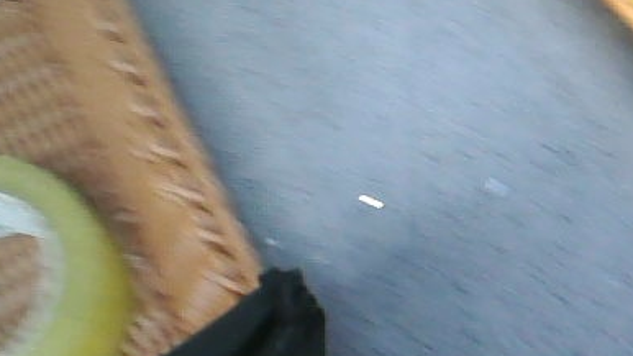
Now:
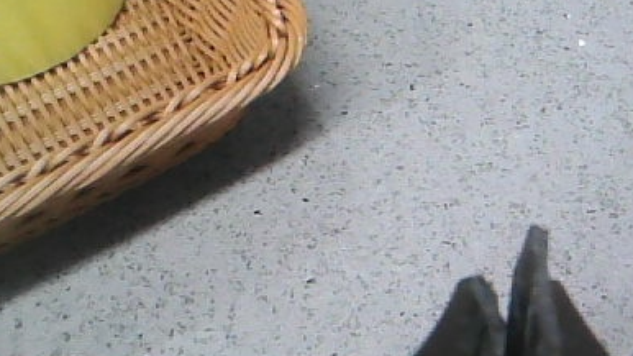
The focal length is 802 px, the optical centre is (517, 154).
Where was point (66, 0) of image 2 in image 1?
out of view
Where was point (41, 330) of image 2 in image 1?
out of view
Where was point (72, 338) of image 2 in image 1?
out of view
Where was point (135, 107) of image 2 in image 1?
out of view
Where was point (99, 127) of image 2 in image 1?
out of view
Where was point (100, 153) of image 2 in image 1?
out of view
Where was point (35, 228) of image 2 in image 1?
out of view
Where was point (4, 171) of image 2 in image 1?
out of view
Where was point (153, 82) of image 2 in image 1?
out of view
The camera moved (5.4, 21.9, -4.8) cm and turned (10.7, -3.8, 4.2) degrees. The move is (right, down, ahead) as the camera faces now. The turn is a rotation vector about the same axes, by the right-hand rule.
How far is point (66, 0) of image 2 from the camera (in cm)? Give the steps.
Match in image 1: out of view, so can't triangulate
Estimated depth ≈ 34.1 cm
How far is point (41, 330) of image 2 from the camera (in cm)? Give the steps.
Match in image 1: out of view, so can't triangulate
Estimated depth ≈ 30.7 cm
